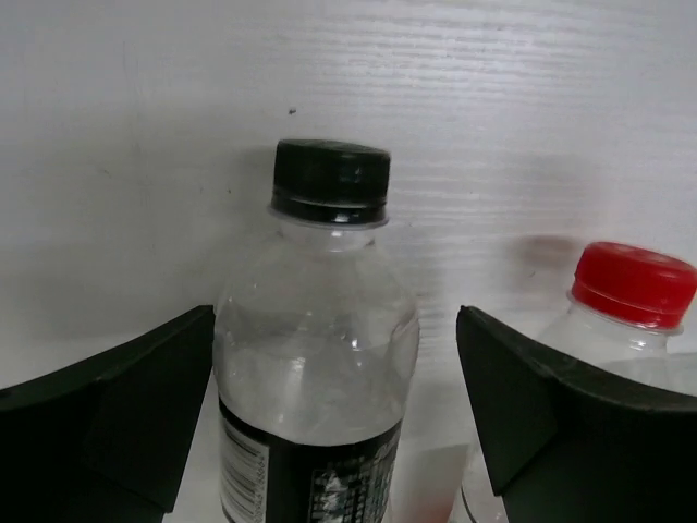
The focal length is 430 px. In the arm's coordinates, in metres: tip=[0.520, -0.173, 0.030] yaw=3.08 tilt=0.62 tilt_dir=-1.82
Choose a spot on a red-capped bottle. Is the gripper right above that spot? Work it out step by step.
Red-capped bottle: pixel (631, 286)
Going straight down, the gripper lands at: (334, 314)
Error right in the picture ≈ 0.084 m
Error up in the picture ≈ 0.017 m
Picture right, in the arm's axes = (cos(yaw), sin(yaw)) = (cos(3.08), sin(3.08)) = (-0.998, 0.062)
Picture up, in the arm's axes = (-sin(yaw), cos(yaw)) = (-0.062, -0.998)
Move = error right * picture right + error up * picture up = 0.084 * (-0.998, 0.062) + 0.017 * (-0.062, -0.998) = (-0.085, -0.012) m
New position = tip + move = (0.520, -0.173) + (-0.085, -0.012) = (0.435, -0.185) m
Distance to move = sqrt((-0.085)^2 + (-0.012)^2) = 0.086 m
Lined up (within 0.02 m)? 0.086 >= 0.02, so no
